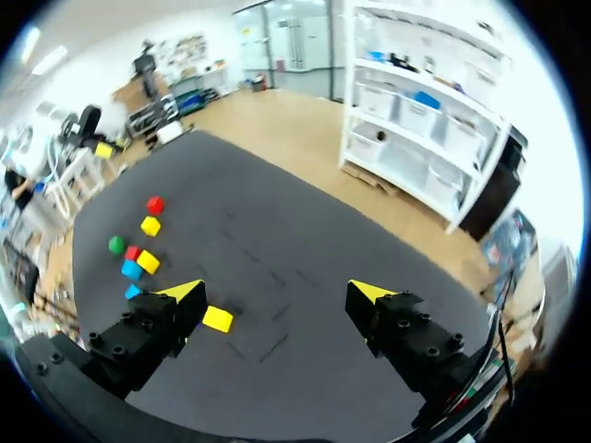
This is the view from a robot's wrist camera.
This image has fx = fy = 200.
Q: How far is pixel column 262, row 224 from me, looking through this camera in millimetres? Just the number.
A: 383
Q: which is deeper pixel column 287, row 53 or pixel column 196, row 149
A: pixel column 287, row 53
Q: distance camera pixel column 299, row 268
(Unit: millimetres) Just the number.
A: 318
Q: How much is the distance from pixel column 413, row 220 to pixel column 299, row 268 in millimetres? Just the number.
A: 1371
